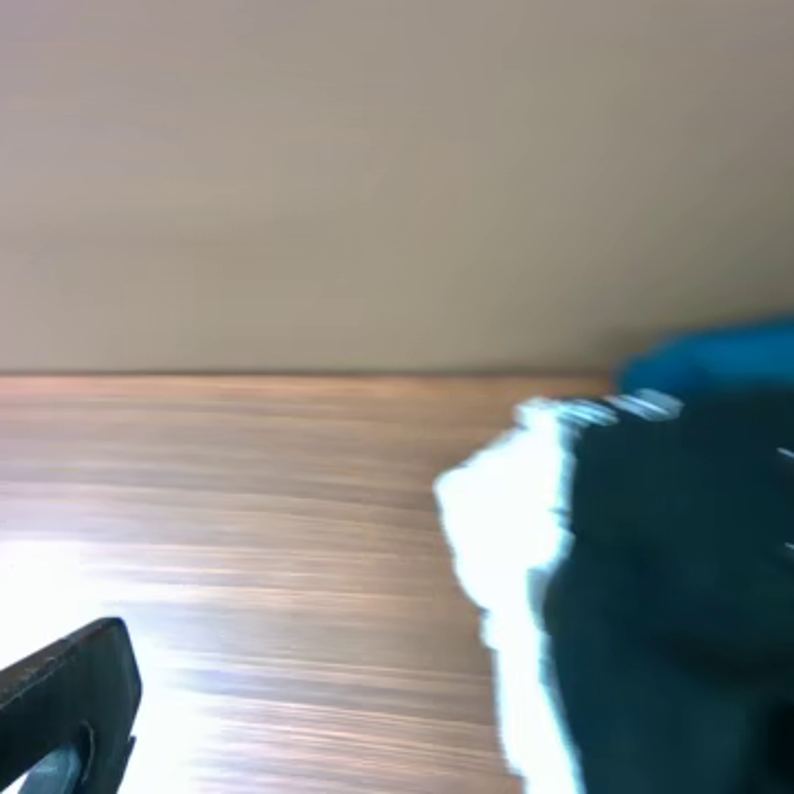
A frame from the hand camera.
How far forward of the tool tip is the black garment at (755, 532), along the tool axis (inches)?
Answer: The black garment at (755, 532): 6.9 inches.
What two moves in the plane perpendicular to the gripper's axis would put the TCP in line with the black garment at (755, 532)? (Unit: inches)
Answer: The gripper should go 4.2 inches to the right and 4.1 inches down.
